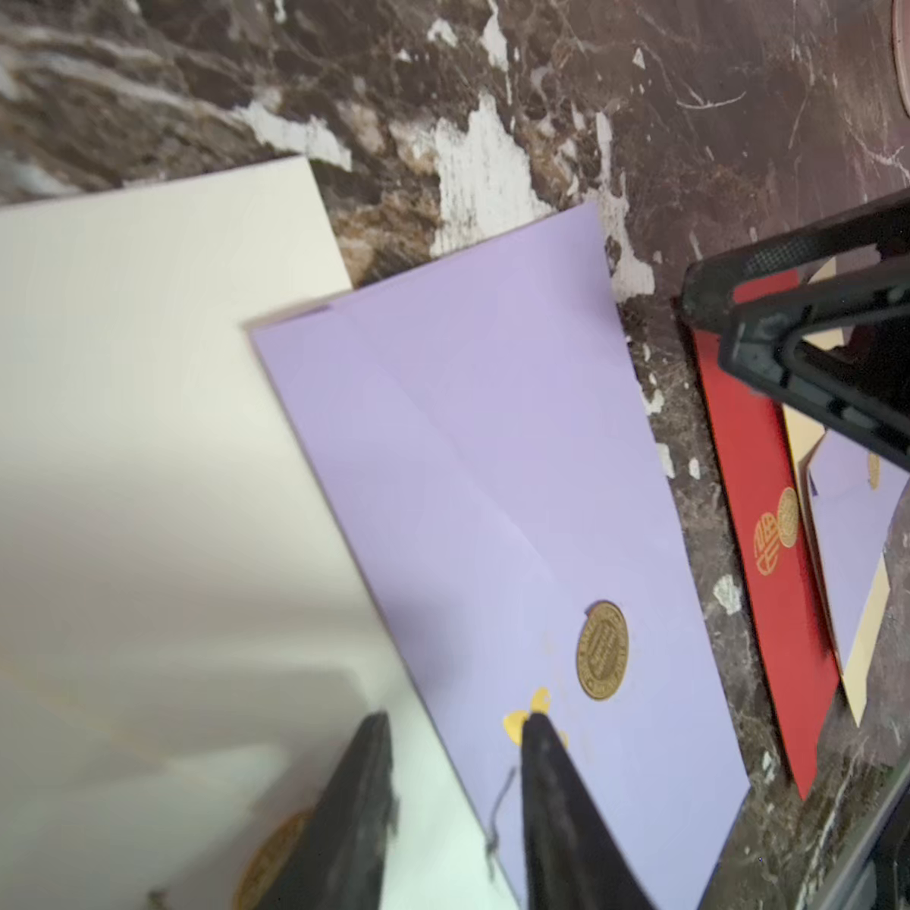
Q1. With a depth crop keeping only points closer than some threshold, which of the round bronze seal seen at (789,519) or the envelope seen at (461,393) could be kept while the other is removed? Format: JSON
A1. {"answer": "the envelope"}

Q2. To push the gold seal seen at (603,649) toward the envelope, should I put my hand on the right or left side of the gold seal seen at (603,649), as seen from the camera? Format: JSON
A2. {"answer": "right"}

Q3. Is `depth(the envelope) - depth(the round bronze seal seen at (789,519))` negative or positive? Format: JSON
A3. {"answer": "negative"}

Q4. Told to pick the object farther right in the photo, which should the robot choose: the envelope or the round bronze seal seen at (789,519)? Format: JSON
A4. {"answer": "the round bronze seal"}

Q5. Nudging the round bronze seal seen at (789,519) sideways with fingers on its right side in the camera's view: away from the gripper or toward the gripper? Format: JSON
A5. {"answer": "toward the gripper"}

